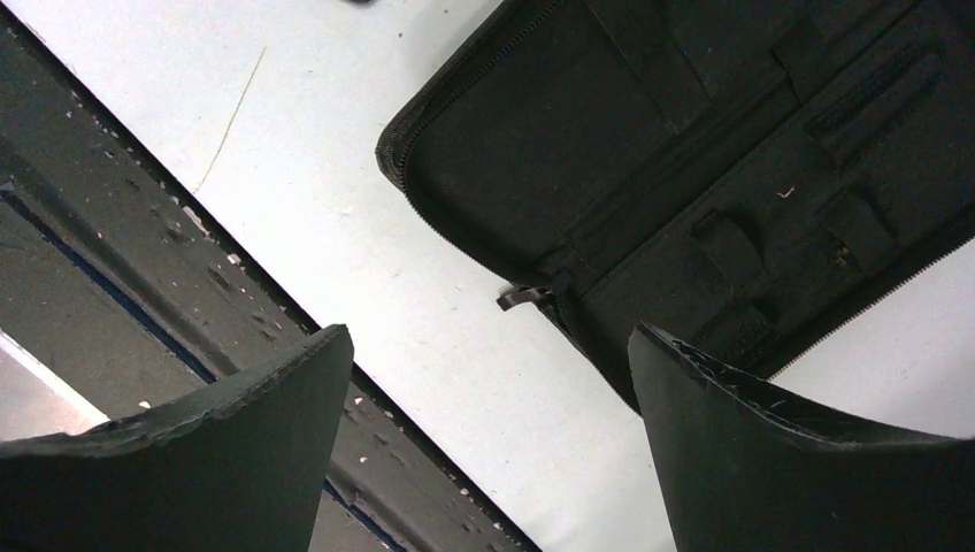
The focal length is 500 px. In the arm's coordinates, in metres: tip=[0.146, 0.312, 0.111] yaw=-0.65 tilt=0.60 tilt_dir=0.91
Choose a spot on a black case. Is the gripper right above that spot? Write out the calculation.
Black case: at (689, 160)
Where the gripper would land: (490, 268)
Error right in the picture: about 0.089 m
Error up in the picture: about 0.046 m
Picture right, in the arm's axes = (cos(yaw), sin(yaw)) = (cos(-0.65), sin(-0.65)) = (0.796, -0.605)
Picture up, in the arm's axes = (-sin(yaw), cos(yaw)) = (0.605, 0.796)
Move = error right * picture right + error up * picture up = 0.089 * (0.796, -0.605) + 0.046 * (0.605, 0.796) = (0.099, -0.017) m
Goal = tip + move = (0.146, 0.312) + (0.099, -0.017) = (0.245, 0.295) m
Length of the move = sqrt(0.099^2 + (-0.017)^2) = 0.100 m
Lined up (within 0.02 m)? 0.100 >= 0.02, so no
